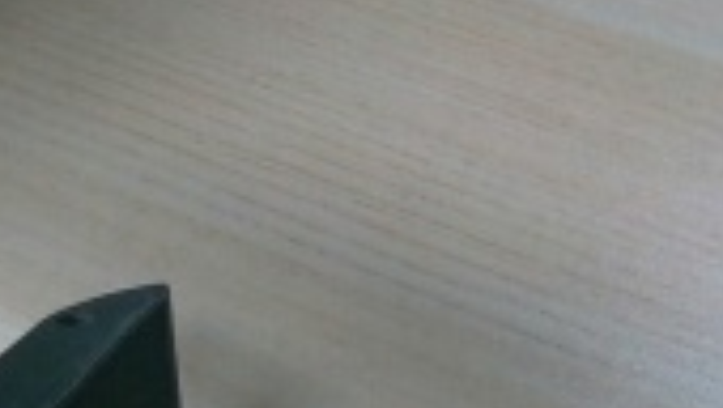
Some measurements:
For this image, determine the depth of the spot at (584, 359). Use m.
Its depth is about 0.104 meters.
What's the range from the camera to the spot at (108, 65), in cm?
It's 13.6 centimeters away.
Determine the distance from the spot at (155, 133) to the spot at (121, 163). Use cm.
Estimated: 0.6 centimeters.
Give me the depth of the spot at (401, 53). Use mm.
The camera is 132 millimeters from the spot at (401, 53).
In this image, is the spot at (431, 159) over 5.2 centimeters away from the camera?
yes
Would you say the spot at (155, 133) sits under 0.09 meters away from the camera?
no
